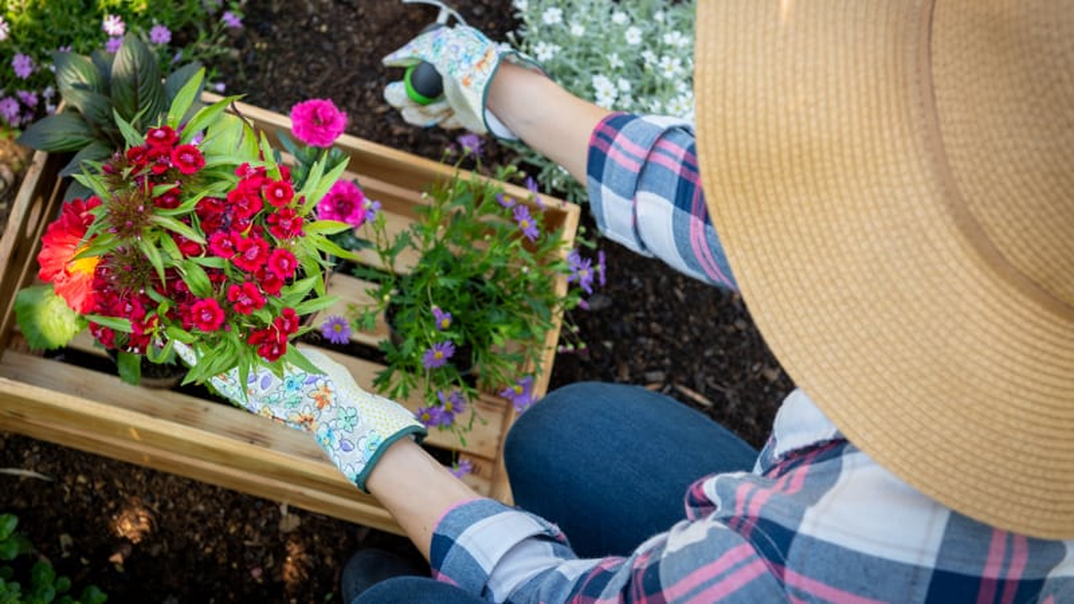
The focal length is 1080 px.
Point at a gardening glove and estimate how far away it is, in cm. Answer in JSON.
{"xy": [322, 410], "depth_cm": 88.1}
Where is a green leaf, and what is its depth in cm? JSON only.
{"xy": [137, 83], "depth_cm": 95.5}
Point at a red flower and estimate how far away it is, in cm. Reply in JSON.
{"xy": [66, 253], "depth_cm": 78.0}
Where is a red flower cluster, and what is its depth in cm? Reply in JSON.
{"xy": [224, 236], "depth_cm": 75.0}
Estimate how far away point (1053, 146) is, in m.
0.609
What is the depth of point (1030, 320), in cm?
63.1
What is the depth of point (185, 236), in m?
0.770
